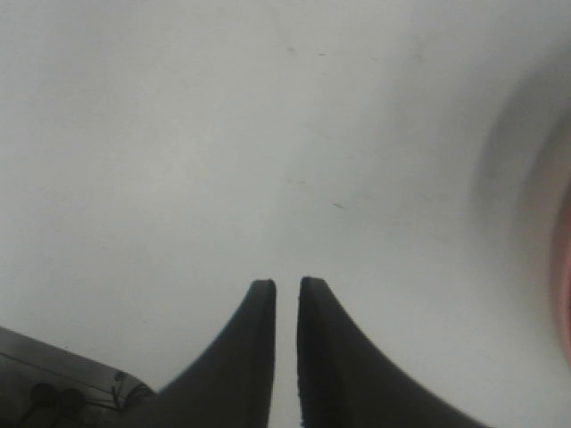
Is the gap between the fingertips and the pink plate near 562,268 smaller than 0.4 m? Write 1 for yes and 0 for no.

1

